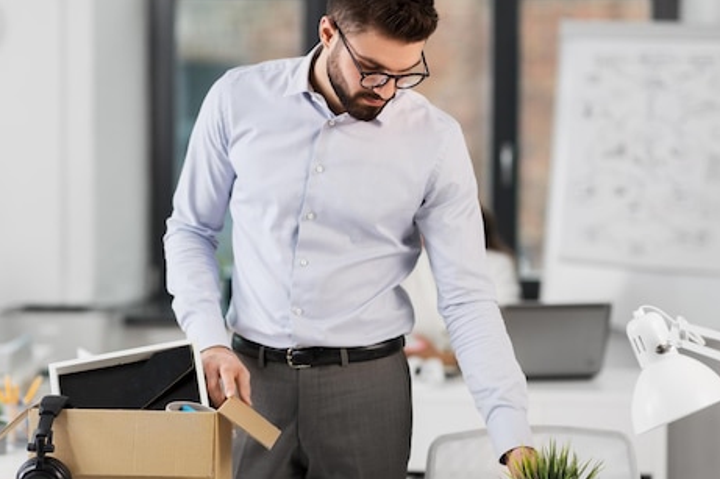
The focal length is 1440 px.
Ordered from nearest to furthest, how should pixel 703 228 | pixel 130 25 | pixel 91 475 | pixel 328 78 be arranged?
pixel 91 475 → pixel 328 78 → pixel 703 228 → pixel 130 25

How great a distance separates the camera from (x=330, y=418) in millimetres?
2505

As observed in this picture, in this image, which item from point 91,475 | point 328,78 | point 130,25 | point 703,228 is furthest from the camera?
point 130,25

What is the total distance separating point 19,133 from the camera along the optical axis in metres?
5.61

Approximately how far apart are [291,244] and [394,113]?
0.29 metres

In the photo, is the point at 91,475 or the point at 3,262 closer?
the point at 91,475

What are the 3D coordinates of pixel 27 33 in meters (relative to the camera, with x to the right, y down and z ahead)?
(-1.29, -0.80, 5.60)

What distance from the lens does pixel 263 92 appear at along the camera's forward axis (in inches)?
100.0

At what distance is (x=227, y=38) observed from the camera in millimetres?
6169

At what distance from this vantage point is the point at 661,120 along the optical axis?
513 centimetres

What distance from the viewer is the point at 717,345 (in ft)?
15.8

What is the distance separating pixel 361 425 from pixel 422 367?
1.74m

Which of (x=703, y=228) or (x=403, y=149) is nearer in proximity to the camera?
(x=403, y=149)

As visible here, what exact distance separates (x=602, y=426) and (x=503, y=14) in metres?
2.45

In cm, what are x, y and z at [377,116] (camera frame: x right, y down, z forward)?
(3, -21, 248)

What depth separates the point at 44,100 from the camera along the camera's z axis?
18.4 feet

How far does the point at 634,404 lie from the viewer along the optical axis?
1.94 metres

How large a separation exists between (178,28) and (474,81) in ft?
4.20

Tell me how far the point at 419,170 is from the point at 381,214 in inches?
3.9

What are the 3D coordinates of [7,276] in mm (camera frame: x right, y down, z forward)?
(-1383, 147, 5635)

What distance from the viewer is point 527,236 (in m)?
6.10

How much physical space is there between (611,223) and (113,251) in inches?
80.5

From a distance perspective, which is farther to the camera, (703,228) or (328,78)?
(703,228)
